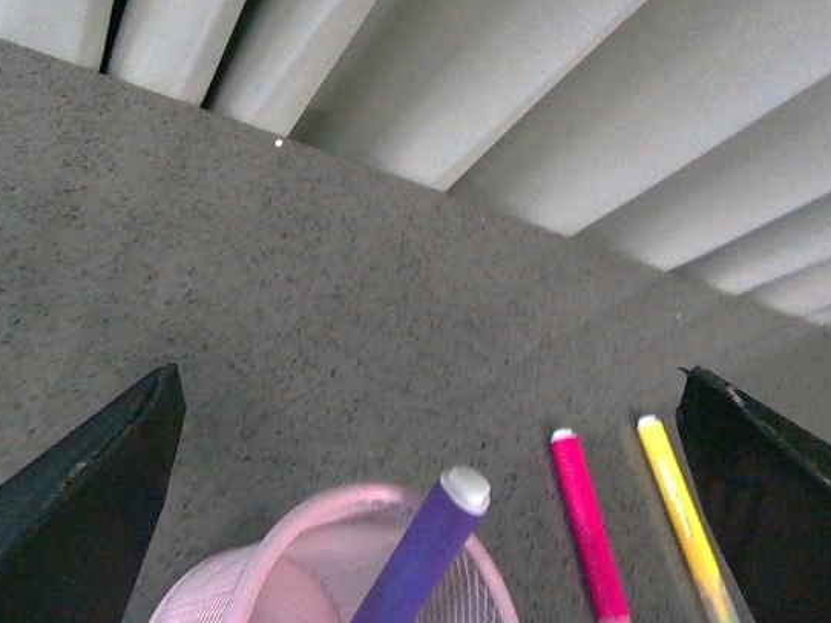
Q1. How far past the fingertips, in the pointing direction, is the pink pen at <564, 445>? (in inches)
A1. The axial distance from the jaws to the pink pen at <564, 445> is 7.0 in.

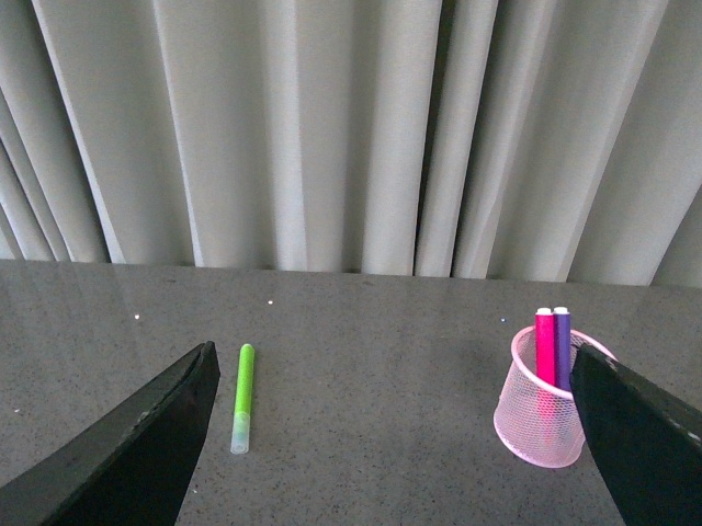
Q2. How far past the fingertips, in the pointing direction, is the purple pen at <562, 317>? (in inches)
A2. The axial distance from the jaws to the purple pen at <562, 317> is 8.2 in.

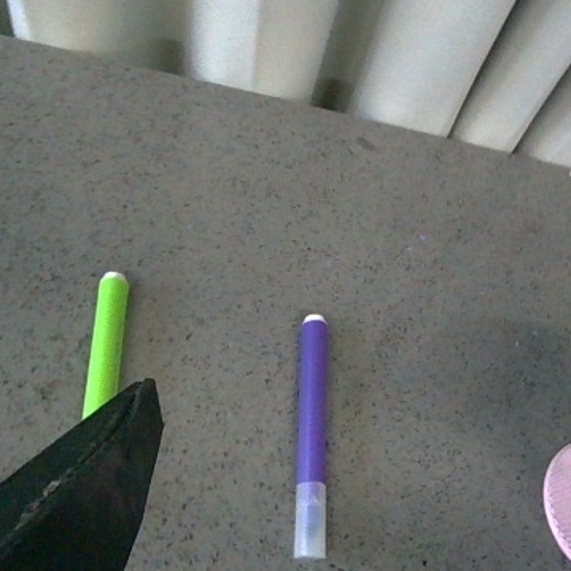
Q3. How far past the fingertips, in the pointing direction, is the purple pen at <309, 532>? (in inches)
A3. The axial distance from the jaws to the purple pen at <309, 532> is 5.1 in.

